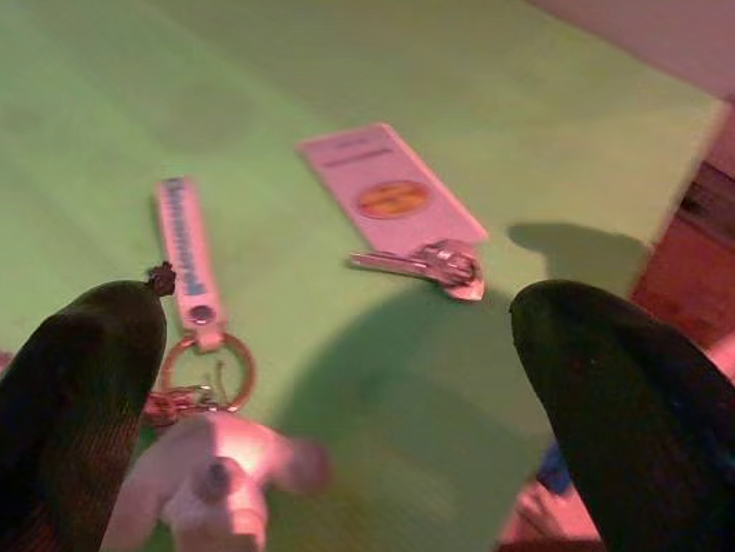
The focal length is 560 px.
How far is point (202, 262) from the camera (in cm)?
20.5
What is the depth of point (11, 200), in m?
0.21
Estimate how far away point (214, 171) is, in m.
0.25
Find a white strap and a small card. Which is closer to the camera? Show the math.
White strap: at (197, 297), depth: about 19.6 cm
Small card: at (381, 182), depth: about 26.3 cm
Compare the depths: 19.6 < 26.3
Answer: white strap
